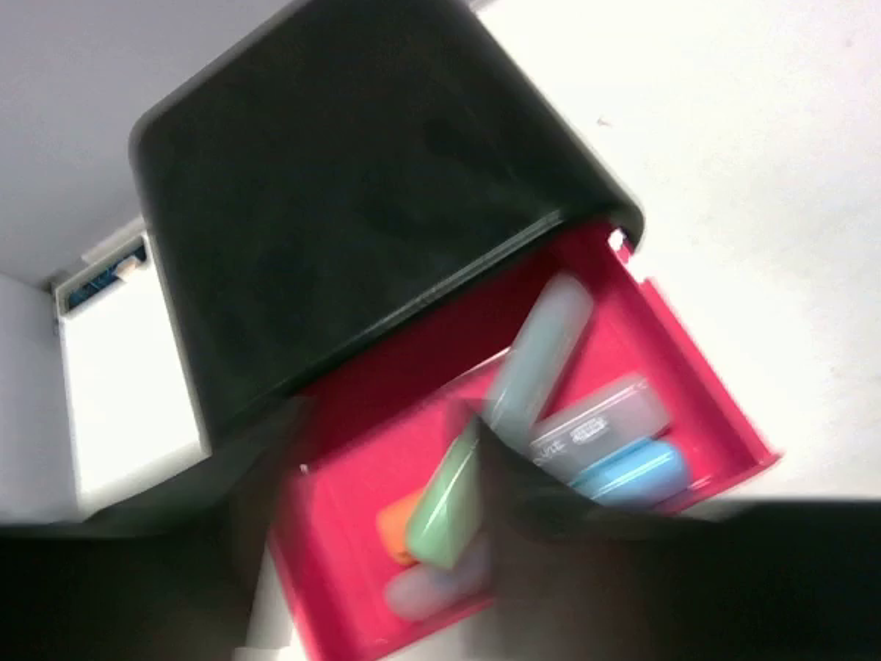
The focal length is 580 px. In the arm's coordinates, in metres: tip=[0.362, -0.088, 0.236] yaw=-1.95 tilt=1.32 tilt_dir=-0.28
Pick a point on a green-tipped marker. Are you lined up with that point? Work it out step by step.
Green-tipped marker: at (521, 378)
Where the gripper would land if it went straight down: (523, 517)
Error right in the image ≈ 0.028 m
Error up in the image ≈ 0.028 m
Image right, in the arm's axes = (cos(yaw), sin(yaw)) = (cos(-1.95), sin(-1.95)) = (-0.370, -0.929)
Image up, in the arm's axes = (-sin(yaw), cos(yaw)) = (0.929, -0.370)
Move = error right · image right + error up · image up = 0.028 · (-0.370, -0.929) + 0.028 · (0.929, -0.370) = (0.016, -0.036) m
New position = tip + move = (0.362, -0.088) + (0.016, -0.036) = (0.378, -0.124) m
Distance to move = √(0.016² + (-0.036)²) = 0.039 m
Lined up (within 0.02 m)? 0.039 ≥ 0.02, so no
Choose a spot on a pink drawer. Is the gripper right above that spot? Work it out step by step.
Pink drawer: at (331, 605)
Where the gripper would land if it went straight down: (523, 517)
Error right in the image ≈ -0.059 m
Error up in the image ≈ -0.047 m
Image right, in the arm's axes = (cos(yaw), sin(yaw)) = (cos(-1.95), sin(-1.95)) = (-0.370, -0.929)
Image up, in the arm's axes = (-sin(yaw), cos(yaw)) = (0.929, -0.370)
Move = error right · image right + error up · image up = -0.059 · (-0.370, -0.929) + (-0.047) · (0.929, -0.370) = (-0.022, 0.072) m
New position = tip + move = (0.362, -0.088) + (-0.022, 0.072) = (0.340, -0.016) m
Distance to move = √((-0.022)² + 0.072²) = 0.075 m
Lined up (within 0.02 m)? 0.075 ≥ 0.02, so no
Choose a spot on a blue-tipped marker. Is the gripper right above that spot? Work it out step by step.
Blue-tipped marker: at (632, 470)
Where the gripper would land if it went straight down: (523, 517)
Error right in the image ≈ 0.060 m
Error up in the image ≈ -0.005 m, ignoring height (the point only appears above the landing spot because of the viewpoint)
Image right, in the arm's axes = (cos(yaw), sin(yaw)) = (cos(-1.95), sin(-1.95)) = (-0.370, -0.929)
Image up, in the arm's axes = (-sin(yaw), cos(yaw)) = (0.929, -0.370)
Move = error right · image right + error up · image up = 0.060 · (-0.370, -0.929) + (-0.005) · (0.929, -0.370) = (-0.027, -0.054) m
New position = tip + move = (0.362, -0.088) + (-0.027, -0.054) = (0.335, -0.142) m
Distance to move = √((-0.027)² + (-0.054)²) = 0.060 m
Lined up (within 0.02 m)? 0.060 ≥ 0.02, so no
